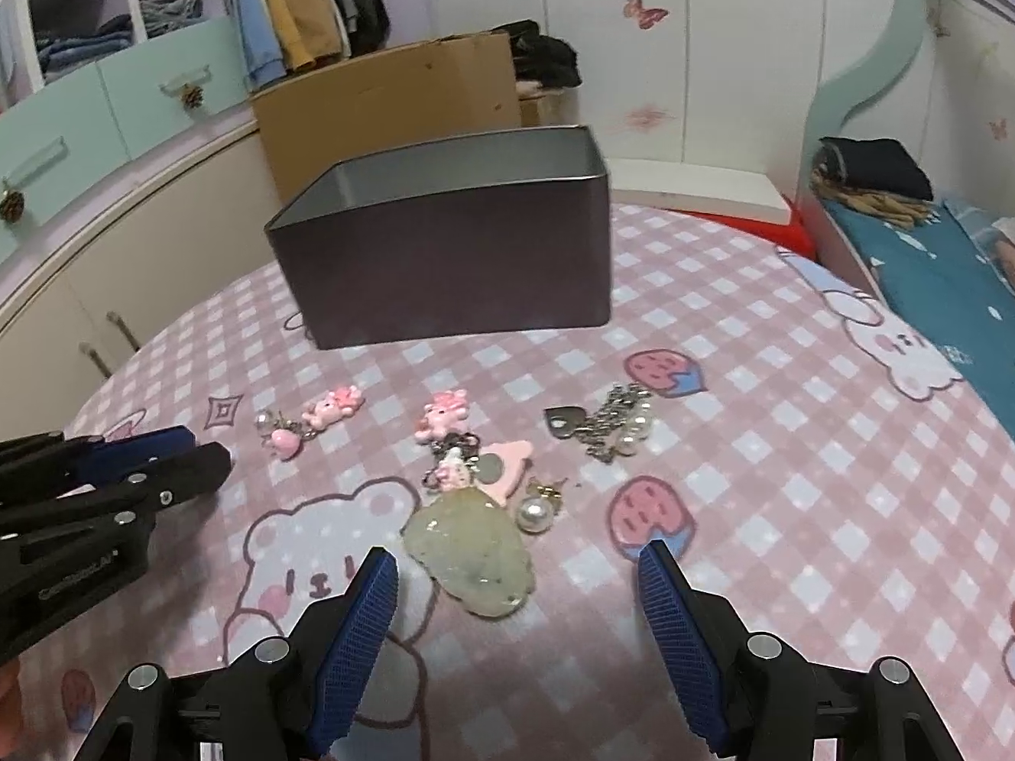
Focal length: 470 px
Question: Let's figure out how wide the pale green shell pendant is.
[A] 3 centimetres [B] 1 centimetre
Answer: A

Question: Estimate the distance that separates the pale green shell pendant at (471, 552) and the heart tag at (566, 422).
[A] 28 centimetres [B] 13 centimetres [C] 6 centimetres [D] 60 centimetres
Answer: C

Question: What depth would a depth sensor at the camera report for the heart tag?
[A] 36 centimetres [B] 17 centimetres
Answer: B

